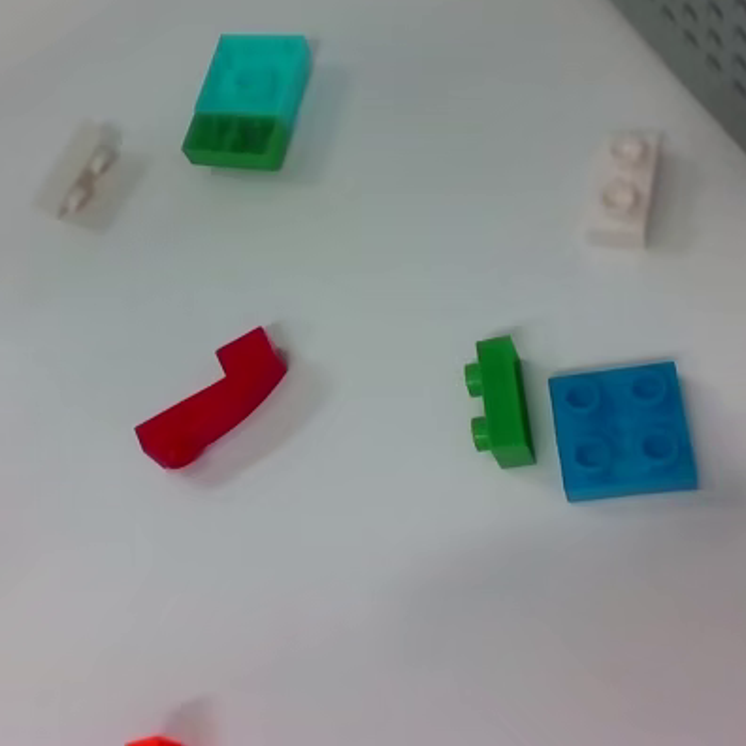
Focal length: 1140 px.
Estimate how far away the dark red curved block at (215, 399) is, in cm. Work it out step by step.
Actual span ≈ 4.8 cm
Opposite edges: (153, 458), (274, 345)
Span in pixels = √((274 − 153)² + (458 − 345)²) = 166 px
Depth = focal length × actual span / span in pixels = 1140 × 4.8 / 166 = 33.0 cm
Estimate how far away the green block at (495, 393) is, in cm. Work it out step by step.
Actual span ≈ 3.5 cm
Opposite edges: (487, 339), (507, 467)
Span in pixels = √((507 − 487)² + (467 − 339)²) = 130 px
Depth = focal length × actual span / span in pixels = 1140 × 3.5 / 130 = 30.7 cm
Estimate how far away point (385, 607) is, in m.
0.301
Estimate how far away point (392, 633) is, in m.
0.297
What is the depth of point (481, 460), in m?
0.309
